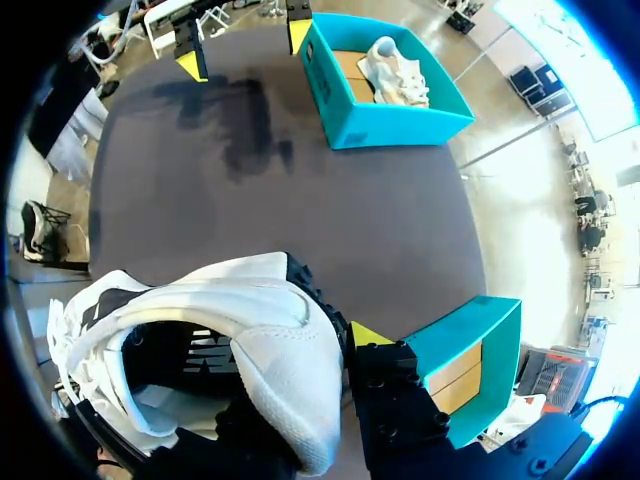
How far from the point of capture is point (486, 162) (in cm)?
159.3

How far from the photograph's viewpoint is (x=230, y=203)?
1.109 ft

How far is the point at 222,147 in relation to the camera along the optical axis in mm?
339

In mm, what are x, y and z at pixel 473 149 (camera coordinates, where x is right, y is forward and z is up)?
(1326, 1528, 918)

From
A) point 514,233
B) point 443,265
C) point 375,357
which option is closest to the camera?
point 375,357

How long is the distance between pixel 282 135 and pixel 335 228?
21.5cm

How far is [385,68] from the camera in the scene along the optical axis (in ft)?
1.122

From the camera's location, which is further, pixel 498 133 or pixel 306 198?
pixel 498 133

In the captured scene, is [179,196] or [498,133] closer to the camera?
[179,196]

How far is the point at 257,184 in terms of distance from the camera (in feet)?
1.153

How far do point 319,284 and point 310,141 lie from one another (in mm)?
275

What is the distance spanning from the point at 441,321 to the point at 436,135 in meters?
0.416

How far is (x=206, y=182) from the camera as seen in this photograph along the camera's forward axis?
329 millimetres

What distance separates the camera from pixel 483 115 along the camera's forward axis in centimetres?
169.7

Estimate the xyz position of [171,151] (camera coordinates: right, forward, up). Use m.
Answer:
(-0.343, 0.312, 0.200)

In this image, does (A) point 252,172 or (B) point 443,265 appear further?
(B) point 443,265

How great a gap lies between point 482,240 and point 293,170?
1771 millimetres

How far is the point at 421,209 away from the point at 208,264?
0.435 metres

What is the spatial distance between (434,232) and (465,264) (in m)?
0.127

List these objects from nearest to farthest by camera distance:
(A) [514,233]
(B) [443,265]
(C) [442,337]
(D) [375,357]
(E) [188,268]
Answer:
(D) [375,357] < (E) [188,268] < (C) [442,337] < (B) [443,265] < (A) [514,233]

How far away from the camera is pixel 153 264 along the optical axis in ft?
0.961

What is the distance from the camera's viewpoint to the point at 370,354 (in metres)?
0.079

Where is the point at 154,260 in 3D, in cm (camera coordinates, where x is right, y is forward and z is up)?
(-34.4, 29.4, -2.8)
